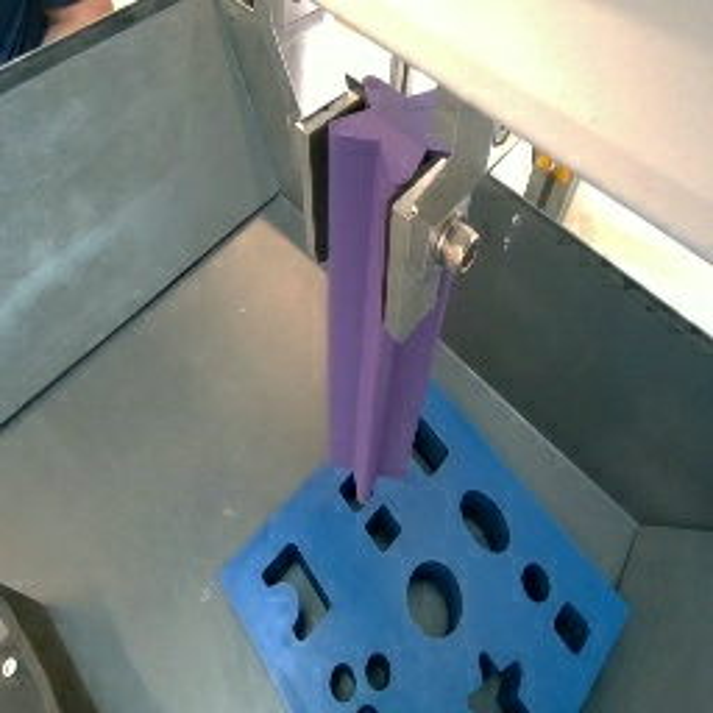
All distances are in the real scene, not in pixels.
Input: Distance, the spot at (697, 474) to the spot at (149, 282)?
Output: 56.2 cm
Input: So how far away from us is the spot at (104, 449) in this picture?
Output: 43.2 cm
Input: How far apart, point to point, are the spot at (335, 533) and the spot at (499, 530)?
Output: 14.3 cm
